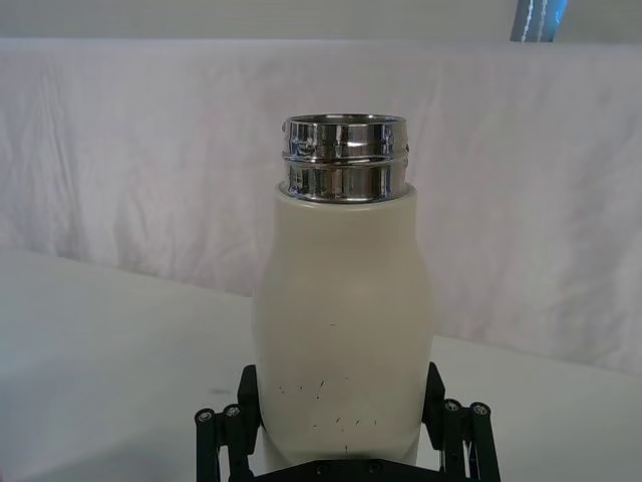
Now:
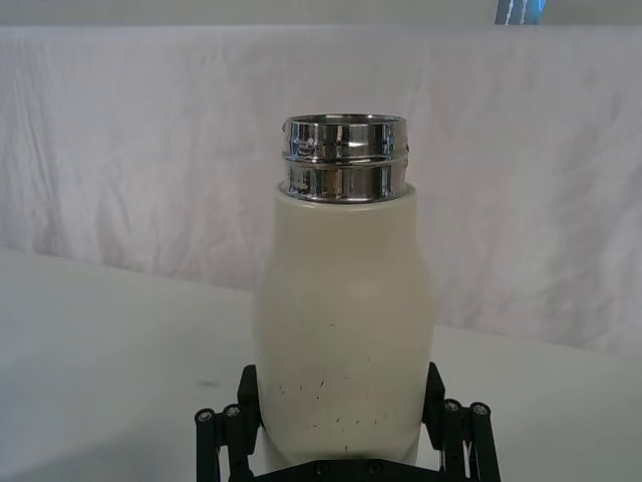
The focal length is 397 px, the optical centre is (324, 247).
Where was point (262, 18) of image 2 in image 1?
[279, 28]
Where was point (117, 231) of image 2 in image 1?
[135, 236]
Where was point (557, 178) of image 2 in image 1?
[569, 194]
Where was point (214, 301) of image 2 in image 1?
[226, 308]
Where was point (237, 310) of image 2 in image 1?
[248, 318]
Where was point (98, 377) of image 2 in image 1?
[114, 382]
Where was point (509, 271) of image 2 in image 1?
[519, 286]
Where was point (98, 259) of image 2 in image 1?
[116, 262]
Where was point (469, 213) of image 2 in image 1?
[480, 227]
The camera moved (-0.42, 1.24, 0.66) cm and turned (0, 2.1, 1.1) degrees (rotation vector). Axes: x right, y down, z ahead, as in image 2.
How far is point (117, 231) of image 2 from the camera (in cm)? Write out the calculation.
In image 1: (135, 236)
Lens distortion: small
Without the rotation = (135, 236) rotated by (0, -2.1, -1.1) degrees = (117, 240)
Parallax in y = 240 - 231 = 9 px, too small to triangulate
Estimated depth: about 60.9 cm
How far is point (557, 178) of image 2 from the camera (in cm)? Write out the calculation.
In image 1: (569, 194)
Lens distortion: small
Without the rotation = (569, 194) rotated by (0, -2.1, -1.1) degrees = (548, 191)
Parallax in y = 191 - 178 = 13 px
Pixels from centre = 191 - 247 = -56 px
Depth = (focal length * move down - pixels from centre * move ahead) / parallax = (397 * 1.24 - (-56) * 0.66) / 13 = (492.28 - (-36.96)) / 13 = 529.24 / 13 = 40.7 cm
